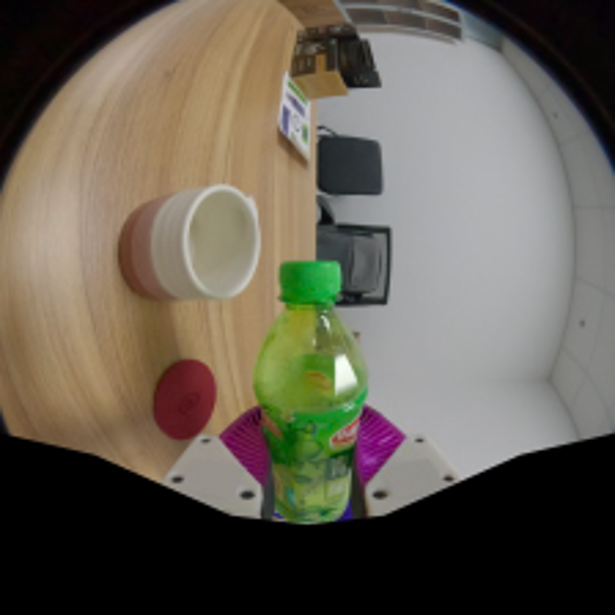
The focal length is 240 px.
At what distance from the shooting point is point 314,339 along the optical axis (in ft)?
0.312

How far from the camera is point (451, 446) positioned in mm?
915

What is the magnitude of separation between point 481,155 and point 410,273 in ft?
3.447

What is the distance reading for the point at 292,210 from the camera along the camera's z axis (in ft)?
1.301

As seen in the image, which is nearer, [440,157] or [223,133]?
[223,133]

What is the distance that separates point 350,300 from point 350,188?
0.611m

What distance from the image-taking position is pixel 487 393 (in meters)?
1.259

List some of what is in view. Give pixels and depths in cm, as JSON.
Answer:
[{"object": "white cup", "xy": [199, 240], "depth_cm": 18.6}, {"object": "bottle", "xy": [311, 385], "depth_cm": 9.1}, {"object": "dark box", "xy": [361, 262], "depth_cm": 106.1}, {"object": "green cap", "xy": [311, 278], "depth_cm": 9.5}, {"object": "small red lid", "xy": [188, 391], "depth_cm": 20.7}, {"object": "wooden table", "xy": [152, 138], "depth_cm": 12.6}]

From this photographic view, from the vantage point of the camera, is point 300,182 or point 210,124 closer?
point 210,124

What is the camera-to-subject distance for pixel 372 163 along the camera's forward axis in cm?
111.3

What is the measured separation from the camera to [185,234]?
0.106 meters

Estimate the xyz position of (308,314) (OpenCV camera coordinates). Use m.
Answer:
(0.000, 0.003, 0.098)

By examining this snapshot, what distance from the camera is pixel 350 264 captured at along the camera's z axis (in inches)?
41.46

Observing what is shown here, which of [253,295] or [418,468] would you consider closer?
[418,468]

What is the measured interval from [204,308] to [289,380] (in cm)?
17.3

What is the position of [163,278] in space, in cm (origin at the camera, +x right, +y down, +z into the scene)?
(-8.6, -1.6, 12.2)

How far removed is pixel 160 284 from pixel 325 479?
0.146 m

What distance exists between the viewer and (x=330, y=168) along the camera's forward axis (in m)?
1.150
